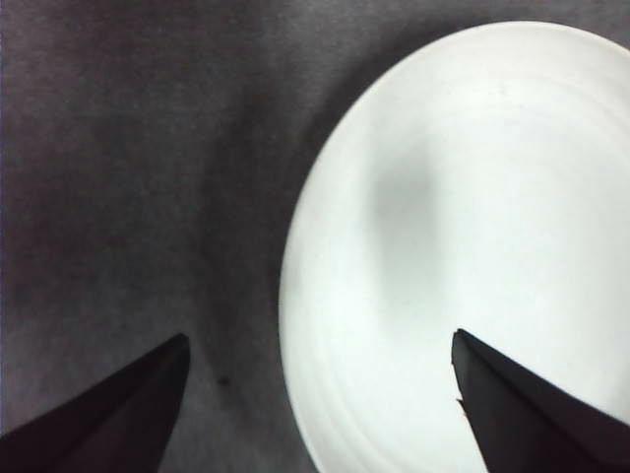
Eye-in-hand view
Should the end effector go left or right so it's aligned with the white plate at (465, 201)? right
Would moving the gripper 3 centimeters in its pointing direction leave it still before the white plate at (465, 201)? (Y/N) Y
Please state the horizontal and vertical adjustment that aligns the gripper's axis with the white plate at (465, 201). right 5.7 centimeters, up 2.1 centimeters
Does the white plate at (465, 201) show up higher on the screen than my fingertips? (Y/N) Y
